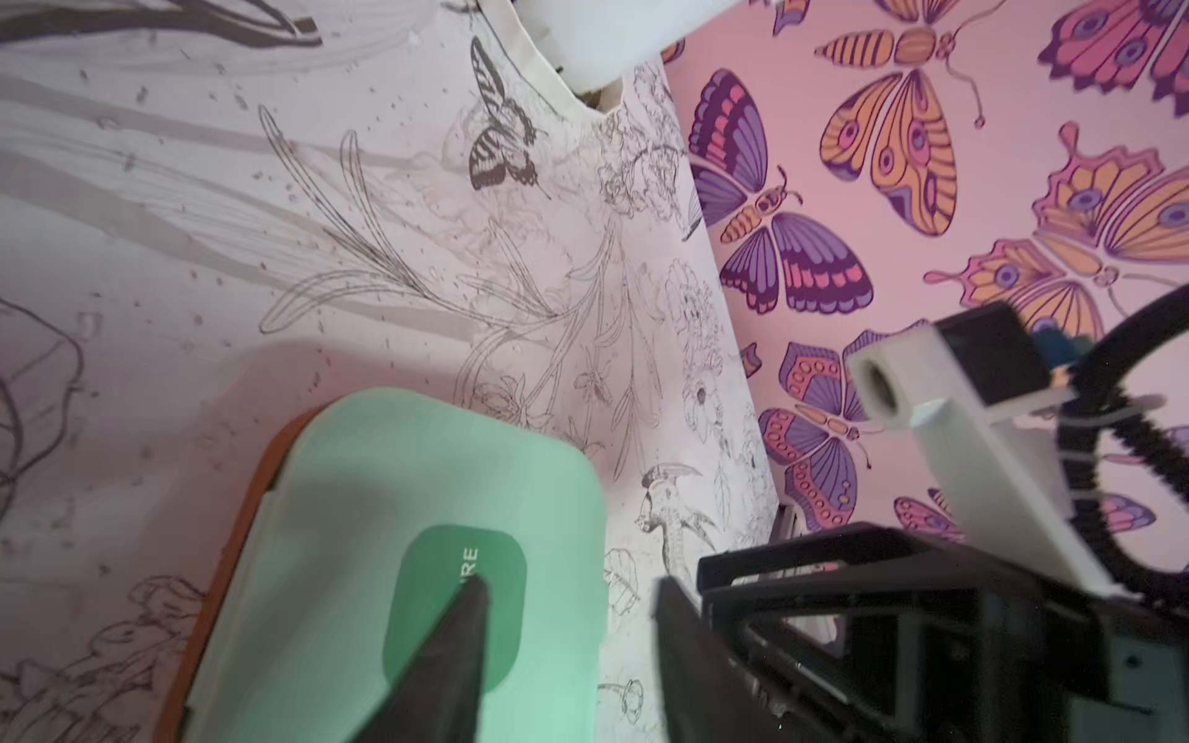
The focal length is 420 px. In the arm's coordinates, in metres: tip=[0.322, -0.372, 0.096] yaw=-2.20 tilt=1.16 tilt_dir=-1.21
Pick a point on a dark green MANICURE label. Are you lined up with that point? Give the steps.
Dark green MANICURE label: at (448, 553)
Spot straight below the gripper: (391, 586)
Offset right in the picture ≈ -0.004 m
Offset up in the picture ≈ 0.009 m
Picture right, in the arm's axes = (cos(yaw), sin(yaw)) = (cos(-2.20), sin(-2.20)) = (-0.589, -0.808)
Picture up, in the arm's axes = (-sin(yaw), cos(yaw)) = (0.808, -0.589)
Move = offset right · picture right + offset up · picture up = -0.004 · (-0.589, -0.808) + 0.009 · (0.808, -0.589) = (0.010, -0.002) m
New position = tip + move = (0.322, -0.372) + (0.010, -0.002) = (0.332, -0.374) m
Distance to move = √(0.010² + (-0.002)²) = 0.010 m
Lined up (within 0.02 m)? 0.010 < 0.02, so yes
